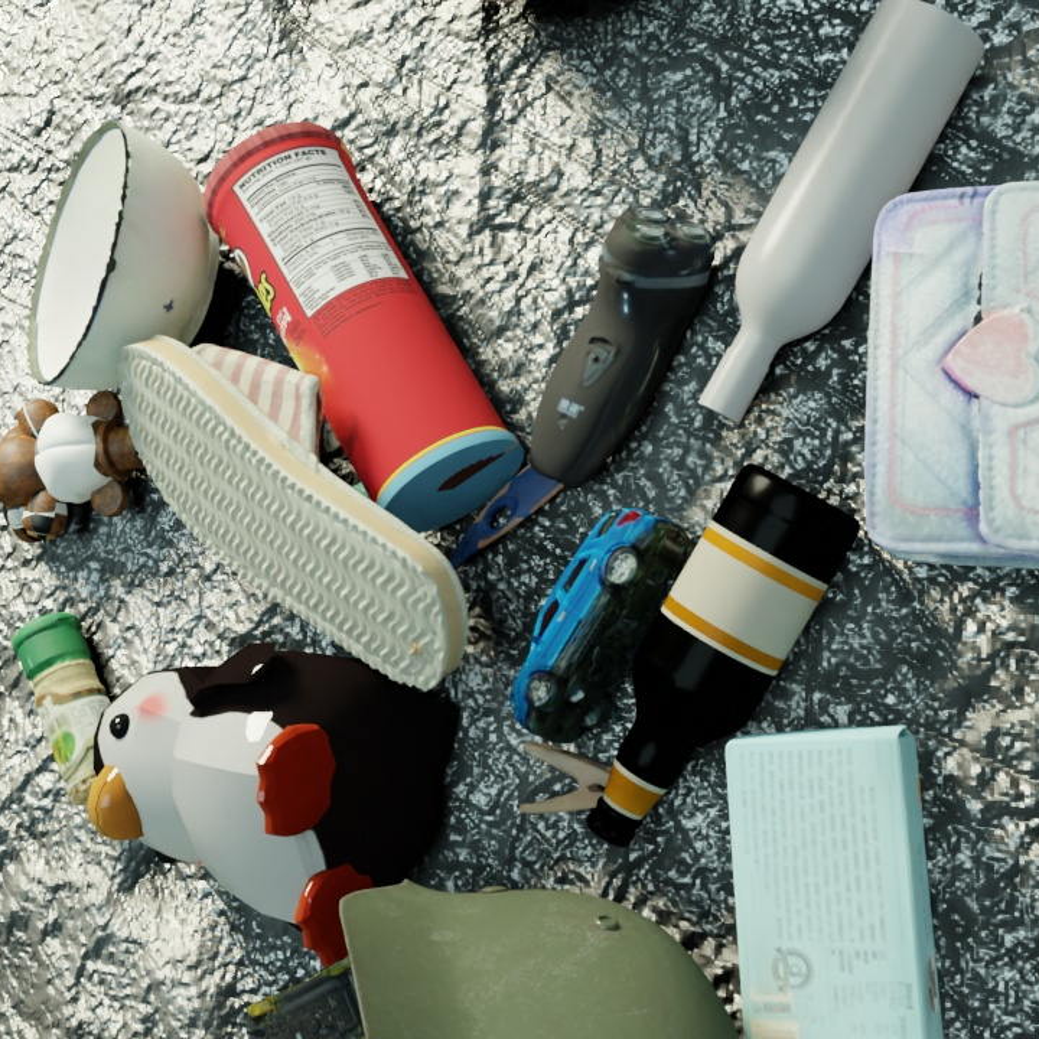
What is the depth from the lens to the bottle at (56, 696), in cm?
77.5
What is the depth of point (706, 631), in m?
0.570
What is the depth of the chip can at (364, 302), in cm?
69.3
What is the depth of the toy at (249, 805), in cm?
68.1
